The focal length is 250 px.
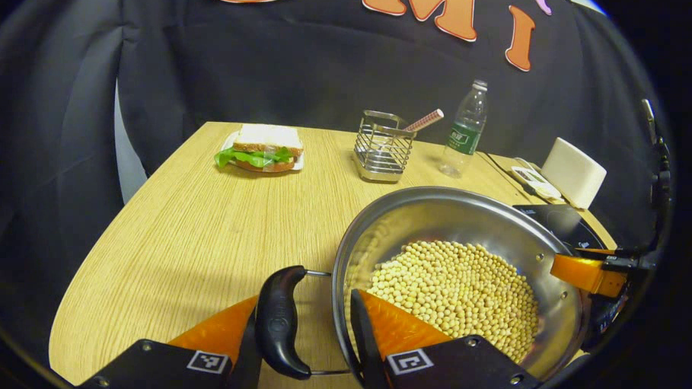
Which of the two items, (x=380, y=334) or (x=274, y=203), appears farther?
(x=274, y=203)

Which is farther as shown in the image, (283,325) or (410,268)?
(410,268)

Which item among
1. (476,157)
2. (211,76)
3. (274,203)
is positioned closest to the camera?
(274,203)

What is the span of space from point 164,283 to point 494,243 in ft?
1.147

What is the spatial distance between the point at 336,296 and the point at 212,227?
0.175m

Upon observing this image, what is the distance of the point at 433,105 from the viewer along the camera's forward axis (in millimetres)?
641

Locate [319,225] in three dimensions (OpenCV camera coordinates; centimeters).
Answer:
(-3.0, 4.1, 27.6)

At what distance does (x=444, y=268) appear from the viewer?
0.764 feet

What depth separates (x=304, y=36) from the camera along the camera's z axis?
0.452 m

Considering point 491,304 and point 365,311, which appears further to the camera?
point 491,304

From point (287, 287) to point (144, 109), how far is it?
62.1 cm

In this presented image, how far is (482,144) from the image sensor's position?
0.727 m

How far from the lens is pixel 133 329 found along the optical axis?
0.106 m

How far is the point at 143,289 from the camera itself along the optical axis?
0.458 feet

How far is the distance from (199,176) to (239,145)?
79mm

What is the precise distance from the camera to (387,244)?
0.735 feet

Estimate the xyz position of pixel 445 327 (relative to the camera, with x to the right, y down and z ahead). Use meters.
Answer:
(0.092, 0.130, 0.170)

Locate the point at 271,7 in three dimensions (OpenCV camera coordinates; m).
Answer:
(-0.148, -0.492, 0.386)

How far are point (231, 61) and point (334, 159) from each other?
0.387m

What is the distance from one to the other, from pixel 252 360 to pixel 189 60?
2.218 ft

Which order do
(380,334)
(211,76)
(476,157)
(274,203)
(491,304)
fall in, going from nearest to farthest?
(380,334)
(491,304)
(274,203)
(211,76)
(476,157)

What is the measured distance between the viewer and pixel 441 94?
0.624 m

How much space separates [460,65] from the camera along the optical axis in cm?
56.4
